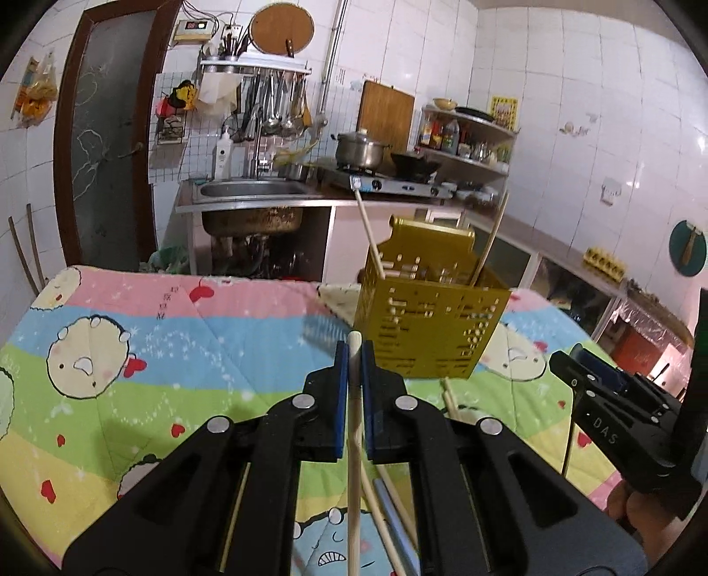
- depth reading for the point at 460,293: 25.1 centimeters.
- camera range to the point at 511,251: 132.7 centimeters.
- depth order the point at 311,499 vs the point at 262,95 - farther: The point at 262,95.
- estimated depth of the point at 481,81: 168.0 centimeters.
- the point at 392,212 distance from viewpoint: 133.8 centimeters.
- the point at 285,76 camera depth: 111.4 centimeters.
